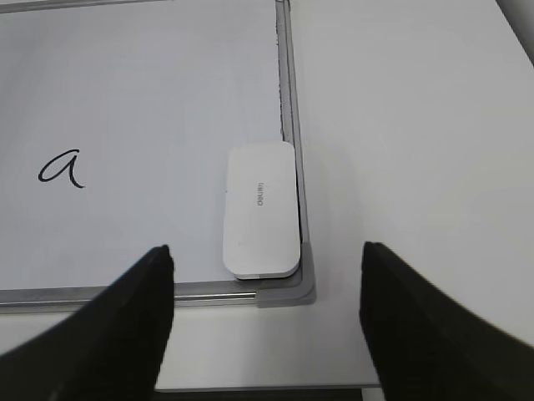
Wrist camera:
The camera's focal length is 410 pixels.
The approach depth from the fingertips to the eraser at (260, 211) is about 21 cm.
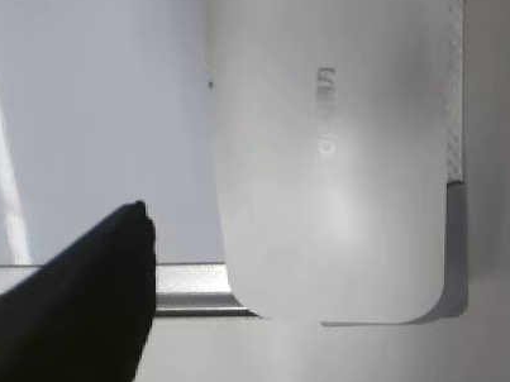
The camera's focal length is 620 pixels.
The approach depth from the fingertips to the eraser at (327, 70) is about 5 cm.
